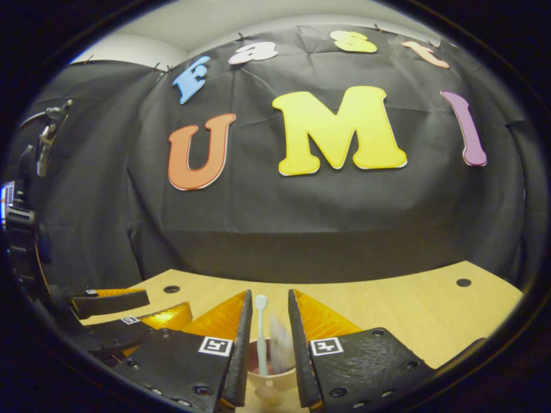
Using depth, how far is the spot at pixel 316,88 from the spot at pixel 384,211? 45.6 centimeters
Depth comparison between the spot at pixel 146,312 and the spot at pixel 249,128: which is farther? The spot at pixel 249,128
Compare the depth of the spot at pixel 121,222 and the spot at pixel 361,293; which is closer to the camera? The spot at pixel 361,293
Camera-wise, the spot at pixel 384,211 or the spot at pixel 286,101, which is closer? The spot at pixel 384,211
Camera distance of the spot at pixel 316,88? 44.5 centimeters
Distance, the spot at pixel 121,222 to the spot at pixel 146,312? 57.0 centimeters
